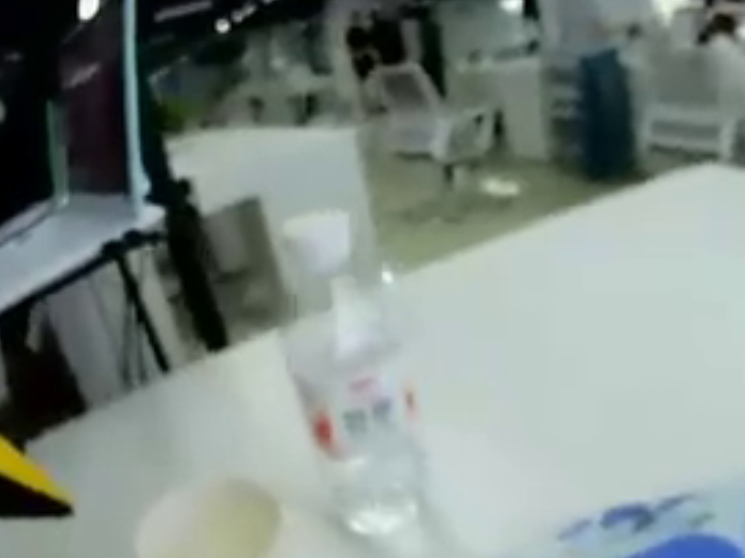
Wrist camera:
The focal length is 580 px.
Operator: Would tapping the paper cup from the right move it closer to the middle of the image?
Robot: No
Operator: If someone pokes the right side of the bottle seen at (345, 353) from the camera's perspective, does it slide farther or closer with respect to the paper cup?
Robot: Closer
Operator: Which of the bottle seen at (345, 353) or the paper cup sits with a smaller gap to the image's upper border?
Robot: The bottle
